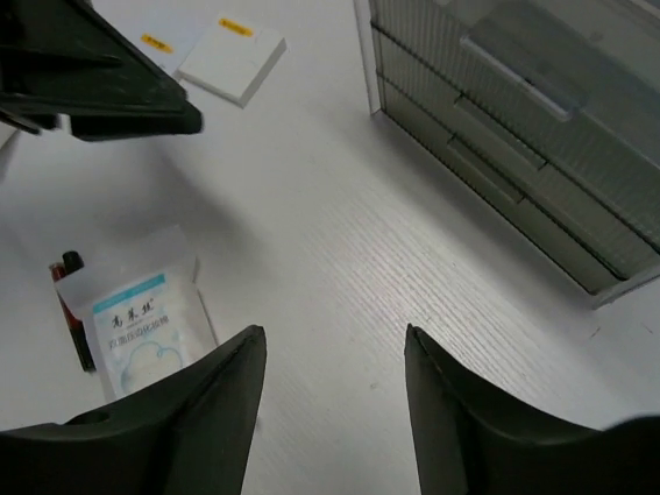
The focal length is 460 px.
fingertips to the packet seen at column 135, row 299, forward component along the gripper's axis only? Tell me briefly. Close to 13.3cm.
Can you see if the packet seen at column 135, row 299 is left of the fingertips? yes
